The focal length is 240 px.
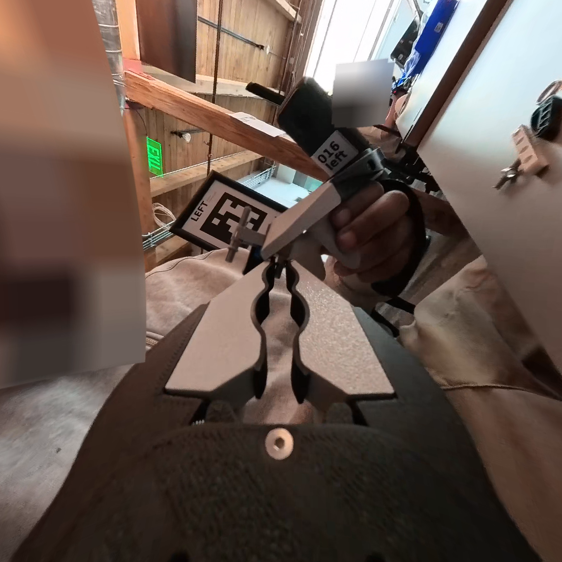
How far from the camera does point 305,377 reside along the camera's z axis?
0.233 ft

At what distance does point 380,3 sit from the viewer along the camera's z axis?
13.771 ft

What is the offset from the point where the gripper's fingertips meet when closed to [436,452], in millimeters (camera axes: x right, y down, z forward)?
(35, 52, -100)

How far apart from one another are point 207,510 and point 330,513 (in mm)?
21

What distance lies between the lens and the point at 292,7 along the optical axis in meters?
4.37

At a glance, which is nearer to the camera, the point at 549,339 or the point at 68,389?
the point at 549,339

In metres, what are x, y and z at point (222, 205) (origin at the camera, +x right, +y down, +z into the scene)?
(-0.181, -0.231, 0.725)

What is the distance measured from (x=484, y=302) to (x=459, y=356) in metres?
0.06

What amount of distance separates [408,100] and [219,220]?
1.42 m

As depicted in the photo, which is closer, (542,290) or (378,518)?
(378,518)

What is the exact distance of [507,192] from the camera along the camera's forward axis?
0.18 meters

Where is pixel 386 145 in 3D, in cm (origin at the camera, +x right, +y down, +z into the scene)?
(69.4, -89.0, 154.6)

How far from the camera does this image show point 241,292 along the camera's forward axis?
0.10 metres

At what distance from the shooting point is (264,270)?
0.385 feet

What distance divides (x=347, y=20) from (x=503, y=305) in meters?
6.63

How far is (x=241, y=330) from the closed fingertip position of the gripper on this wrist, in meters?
0.08

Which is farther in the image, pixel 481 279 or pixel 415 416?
pixel 481 279

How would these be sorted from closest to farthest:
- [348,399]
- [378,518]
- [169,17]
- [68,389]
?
[378,518]
[348,399]
[68,389]
[169,17]

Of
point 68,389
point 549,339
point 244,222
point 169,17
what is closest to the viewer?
point 549,339

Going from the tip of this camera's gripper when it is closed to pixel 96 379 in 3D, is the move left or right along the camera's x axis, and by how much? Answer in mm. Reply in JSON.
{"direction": "left", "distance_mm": 162}

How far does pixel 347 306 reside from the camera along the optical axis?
9.4 centimetres

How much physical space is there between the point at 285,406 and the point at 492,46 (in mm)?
630

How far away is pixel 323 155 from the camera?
0.23 metres

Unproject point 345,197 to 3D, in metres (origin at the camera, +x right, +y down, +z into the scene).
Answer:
(0.042, -0.054, 0.153)

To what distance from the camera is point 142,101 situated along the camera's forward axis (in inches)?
79.35

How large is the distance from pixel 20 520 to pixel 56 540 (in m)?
0.17

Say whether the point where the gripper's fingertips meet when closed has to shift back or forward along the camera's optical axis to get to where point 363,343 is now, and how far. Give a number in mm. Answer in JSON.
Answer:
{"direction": "back", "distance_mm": 75}
